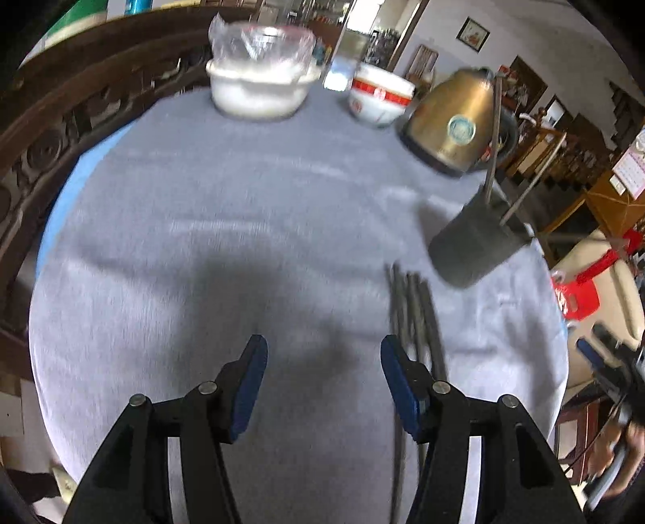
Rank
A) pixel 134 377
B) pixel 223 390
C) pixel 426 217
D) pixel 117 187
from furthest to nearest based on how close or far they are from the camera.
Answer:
pixel 426 217 > pixel 117 187 > pixel 134 377 > pixel 223 390

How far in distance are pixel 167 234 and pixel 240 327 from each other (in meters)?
0.105

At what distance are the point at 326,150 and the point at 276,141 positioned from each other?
6.9 centimetres

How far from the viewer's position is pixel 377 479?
135mm

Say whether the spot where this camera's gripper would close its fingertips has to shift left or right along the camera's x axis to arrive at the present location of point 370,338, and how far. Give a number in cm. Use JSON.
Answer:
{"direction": "right", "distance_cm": 4.0}

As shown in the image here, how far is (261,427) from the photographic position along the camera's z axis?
0.452 feet

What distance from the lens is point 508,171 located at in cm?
219.5

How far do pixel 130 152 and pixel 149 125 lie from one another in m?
0.072

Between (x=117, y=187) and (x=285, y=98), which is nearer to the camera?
(x=117, y=187)

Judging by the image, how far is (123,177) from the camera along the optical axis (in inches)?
7.70

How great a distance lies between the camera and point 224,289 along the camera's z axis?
0.581 ft

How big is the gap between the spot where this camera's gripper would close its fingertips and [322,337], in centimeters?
5.2

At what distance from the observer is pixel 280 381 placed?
0.157 metres

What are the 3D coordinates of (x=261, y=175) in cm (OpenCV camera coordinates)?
(-6.4, -10.8, 24.9)

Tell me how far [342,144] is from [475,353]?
0.326 meters

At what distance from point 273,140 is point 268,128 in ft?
0.120

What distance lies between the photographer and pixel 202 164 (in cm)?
23.5

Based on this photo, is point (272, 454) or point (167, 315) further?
point (167, 315)

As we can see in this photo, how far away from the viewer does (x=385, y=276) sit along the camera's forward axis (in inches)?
8.91

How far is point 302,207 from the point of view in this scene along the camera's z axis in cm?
24.1

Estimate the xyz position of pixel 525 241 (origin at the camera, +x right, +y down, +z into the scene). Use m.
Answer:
(0.198, -0.033, 0.178)

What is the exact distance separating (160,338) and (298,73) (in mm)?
369

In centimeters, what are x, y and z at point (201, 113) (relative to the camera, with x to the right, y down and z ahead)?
(-18.3, -24.9, 29.0)

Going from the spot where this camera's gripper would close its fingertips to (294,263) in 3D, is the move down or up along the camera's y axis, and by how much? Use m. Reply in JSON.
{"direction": "up", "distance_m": 0.044}

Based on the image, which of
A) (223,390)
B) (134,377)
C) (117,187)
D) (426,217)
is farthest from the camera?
(426,217)

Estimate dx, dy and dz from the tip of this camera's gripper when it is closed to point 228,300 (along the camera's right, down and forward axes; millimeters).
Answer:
(-68, -16, 44)

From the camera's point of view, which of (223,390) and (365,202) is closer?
(223,390)
